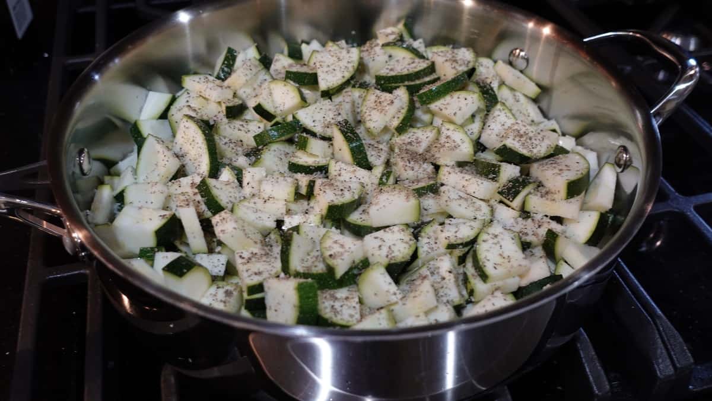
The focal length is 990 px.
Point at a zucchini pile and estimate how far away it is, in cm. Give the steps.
Position in the image: (353, 187)
Edge pixels: (101, 187), (613, 187)
Apparent span = 613 - 101 = 512 px
Real span ~ 26.5 cm
Distance = focal length * real span / apparent span = 990 * 26.5 / 512 = 51.2 cm
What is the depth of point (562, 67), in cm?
56.2
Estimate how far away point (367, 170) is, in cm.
52.4
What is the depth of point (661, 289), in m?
0.528
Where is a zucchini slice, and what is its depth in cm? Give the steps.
Position in the image: (145, 228)
Edge pixels: (113, 228), (179, 227)
Apparent span = sqrt((179 - 113)**2 + (228 - 227)**2) = 66 px
Real span ~ 3.2 cm
Distance = focal length * real span / apparent span = 990 * 3.2 / 66 = 48.0 cm
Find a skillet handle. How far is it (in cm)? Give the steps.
Position in the image: (670, 55)
Edge pixels: (629, 31), (687, 95)
Apparent span = sqrt((687 - 629)**2 + (95 - 31)**2) = 86 px
Real span ~ 4.3 cm
Distance = focal length * real span / apparent span = 990 * 4.3 / 86 = 49.5 cm
